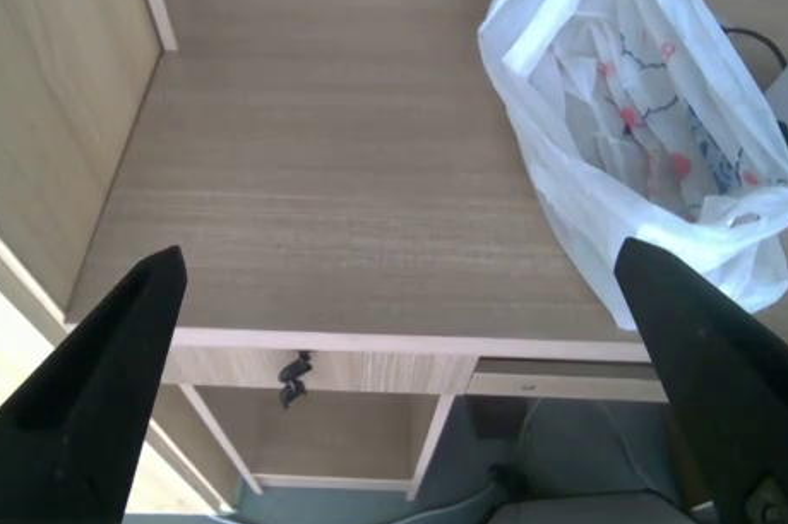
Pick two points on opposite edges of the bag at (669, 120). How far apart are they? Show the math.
Actual size ~ 18.1 cm
Edge pixels: (537, 188), (751, 79)
Apparent size = sqrt((751 - 537)**2 + (188 - 79)**2) = 240 px
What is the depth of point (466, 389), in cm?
53.5
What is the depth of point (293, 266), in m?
0.444
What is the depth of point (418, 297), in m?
0.429
